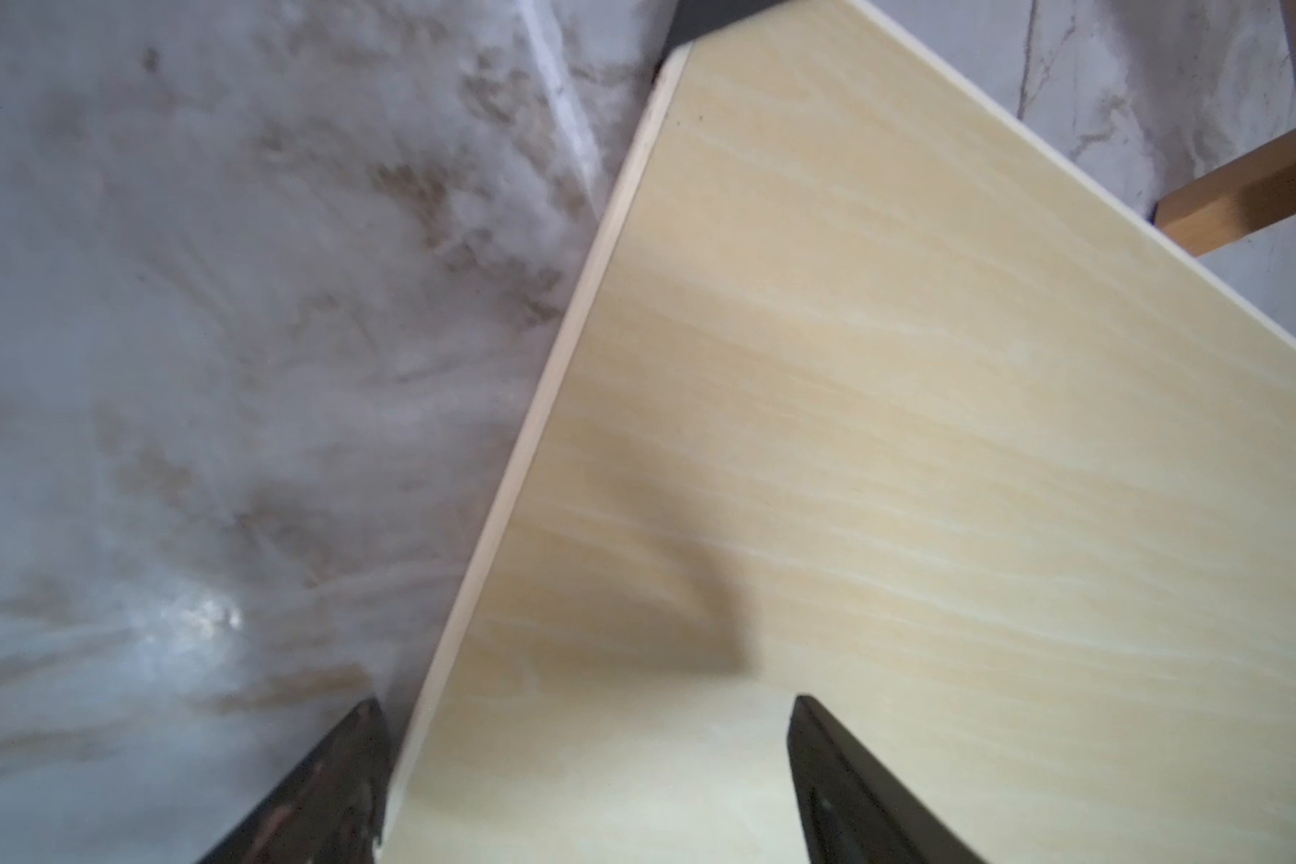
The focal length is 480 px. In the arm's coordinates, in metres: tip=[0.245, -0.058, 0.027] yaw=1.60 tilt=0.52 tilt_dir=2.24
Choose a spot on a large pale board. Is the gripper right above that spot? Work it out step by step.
Large pale board: at (914, 454)
Spot straight below the gripper: (592, 707)
Offset right in the image ≈ 0.076 m
Offset up in the image ≈ 0.044 m
Image right, in the arm's axes = (cos(yaw), sin(yaw)) = (cos(1.60), sin(1.60)) = (-0.029, 1.000)
Image up, in the arm's axes = (-sin(yaw), cos(yaw)) = (-1.000, -0.029)
Move = offset right × image right + offset up × image up = 0.076 × (-0.029, 1.000) + 0.044 × (-1.000, -0.029) = (-0.046, 0.075) m
Target = tip + move = (0.245, -0.058) + (-0.046, 0.075) = (0.199, 0.017) m
Length of the move = √((-0.046)² + 0.075²) = 0.088 m
Lined up (within 0.02 m)? 0.088 ≥ 0.02, so no
